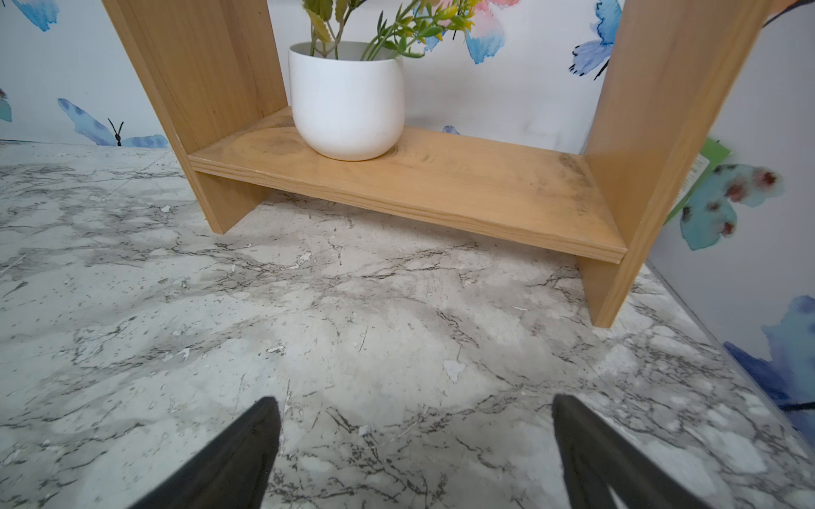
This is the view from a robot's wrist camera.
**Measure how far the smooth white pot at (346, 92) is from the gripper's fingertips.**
20.4 cm.

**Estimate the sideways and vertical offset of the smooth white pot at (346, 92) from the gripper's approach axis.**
4.9 cm to the left; 9.3 cm up.

